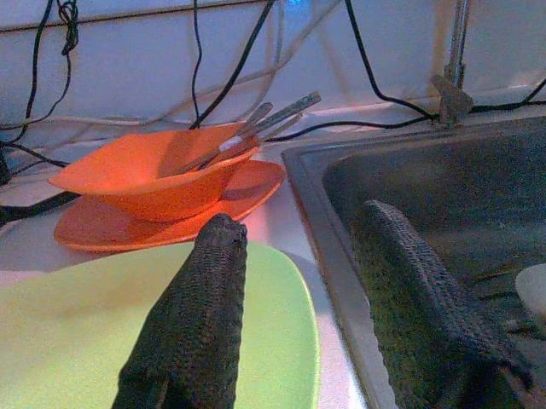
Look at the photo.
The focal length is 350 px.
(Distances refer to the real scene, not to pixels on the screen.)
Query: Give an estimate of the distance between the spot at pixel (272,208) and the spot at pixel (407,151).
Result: 25.6 cm
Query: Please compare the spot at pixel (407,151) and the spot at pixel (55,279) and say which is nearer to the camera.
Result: The spot at pixel (55,279)
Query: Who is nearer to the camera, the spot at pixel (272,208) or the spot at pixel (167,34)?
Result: The spot at pixel (272,208)
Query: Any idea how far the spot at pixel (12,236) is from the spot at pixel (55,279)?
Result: 15.0 cm
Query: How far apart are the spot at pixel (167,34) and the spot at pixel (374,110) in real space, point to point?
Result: 32.9 cm
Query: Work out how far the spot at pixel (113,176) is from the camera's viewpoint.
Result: 36.3 cm
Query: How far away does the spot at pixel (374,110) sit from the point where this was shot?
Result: 54.8 cm
